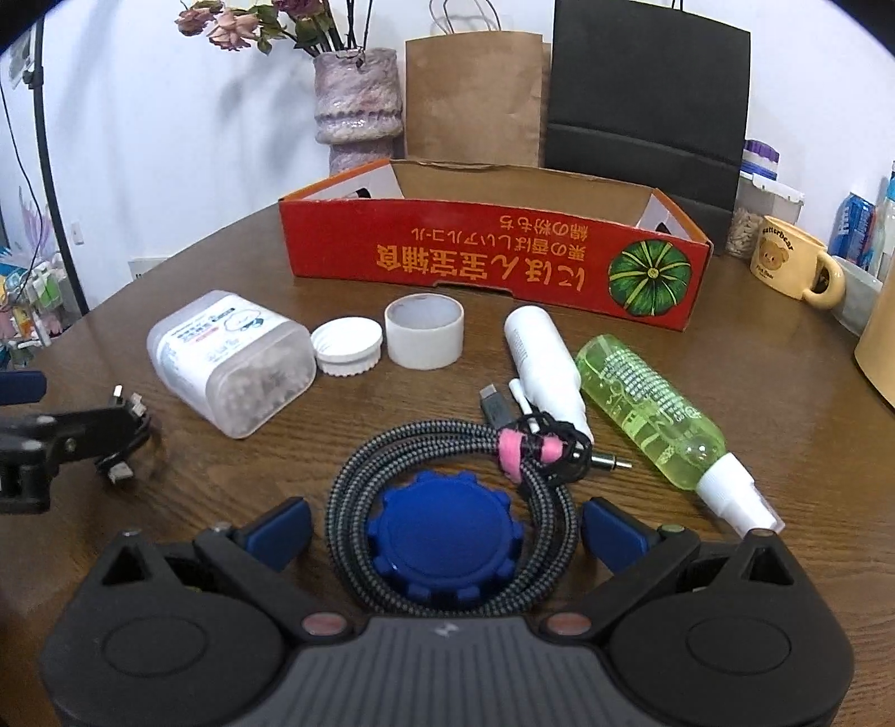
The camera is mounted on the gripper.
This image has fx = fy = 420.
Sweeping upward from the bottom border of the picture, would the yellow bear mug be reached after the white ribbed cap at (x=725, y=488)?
yes
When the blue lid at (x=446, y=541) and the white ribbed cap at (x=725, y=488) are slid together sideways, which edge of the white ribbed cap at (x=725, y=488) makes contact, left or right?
left
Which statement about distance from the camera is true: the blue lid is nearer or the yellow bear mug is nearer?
the blue lid is nearer
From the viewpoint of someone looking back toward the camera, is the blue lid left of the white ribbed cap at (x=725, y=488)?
no
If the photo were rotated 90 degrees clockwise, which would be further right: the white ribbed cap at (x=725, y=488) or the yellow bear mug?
the yellow bear mug
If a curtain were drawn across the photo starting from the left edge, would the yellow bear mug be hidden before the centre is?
no
